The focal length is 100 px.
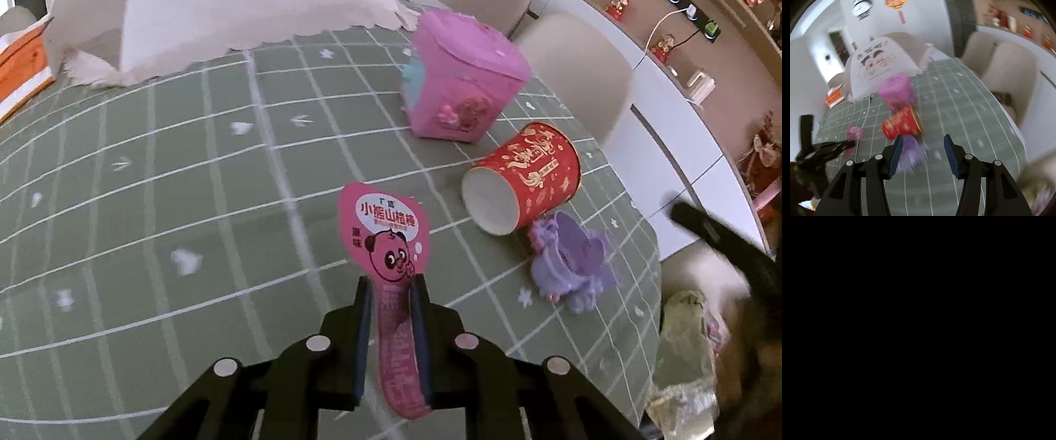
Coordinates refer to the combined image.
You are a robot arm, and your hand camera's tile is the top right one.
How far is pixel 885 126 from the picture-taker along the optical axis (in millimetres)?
220

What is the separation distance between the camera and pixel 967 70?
1.274ft

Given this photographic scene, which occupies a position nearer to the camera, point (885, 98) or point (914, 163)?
point (914, 163)

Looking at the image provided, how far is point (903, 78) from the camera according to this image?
0.844ft

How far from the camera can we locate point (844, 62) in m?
2.513

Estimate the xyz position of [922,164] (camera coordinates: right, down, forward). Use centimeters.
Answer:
(-0.2, 11.1, 19.7)

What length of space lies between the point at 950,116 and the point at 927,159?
12.5 centimetres

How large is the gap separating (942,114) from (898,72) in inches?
12.09

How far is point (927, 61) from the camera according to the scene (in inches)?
20.63

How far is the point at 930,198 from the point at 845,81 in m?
0.811

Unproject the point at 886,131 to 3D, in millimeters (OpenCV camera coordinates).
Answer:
(-81, 44, 220)

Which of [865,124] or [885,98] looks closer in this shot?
[885,98]

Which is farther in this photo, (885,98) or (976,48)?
(976,48)

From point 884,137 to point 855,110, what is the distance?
0.240 metres

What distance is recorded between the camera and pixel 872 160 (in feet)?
0.219

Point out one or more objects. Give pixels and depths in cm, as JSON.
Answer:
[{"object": "tipped red cup", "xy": [903, 122], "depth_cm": 21.5}]

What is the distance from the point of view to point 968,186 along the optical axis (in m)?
0.045

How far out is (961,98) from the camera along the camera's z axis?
293 millimetres
